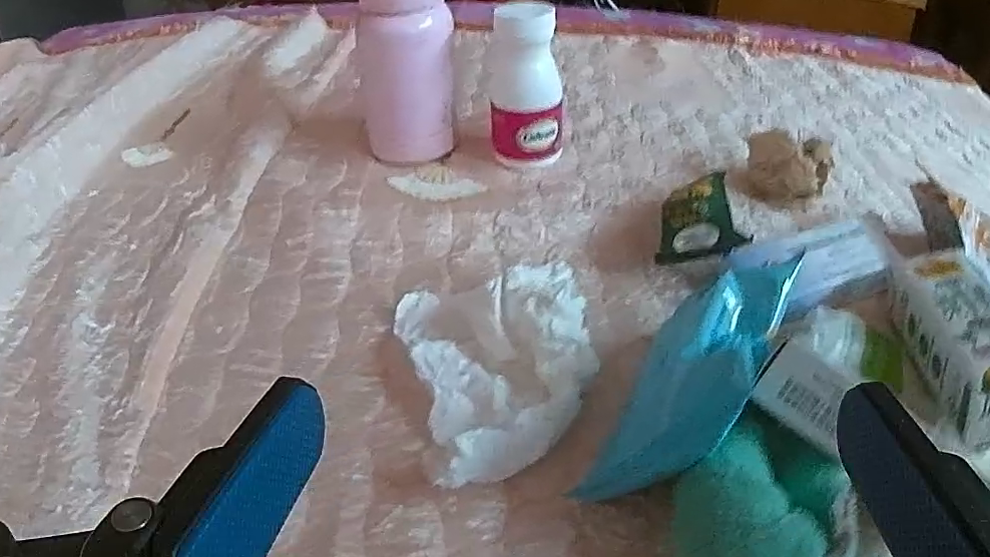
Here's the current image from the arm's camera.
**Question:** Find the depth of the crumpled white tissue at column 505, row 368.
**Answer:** 259 millimeters

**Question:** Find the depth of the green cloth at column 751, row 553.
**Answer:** 158 millimeters

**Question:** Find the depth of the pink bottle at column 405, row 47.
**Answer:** 366 millimeters

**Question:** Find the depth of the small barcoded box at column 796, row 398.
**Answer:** 199 millimeters

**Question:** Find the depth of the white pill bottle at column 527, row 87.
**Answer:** 384 millimeters

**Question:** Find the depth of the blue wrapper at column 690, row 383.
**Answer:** 204 millimeters

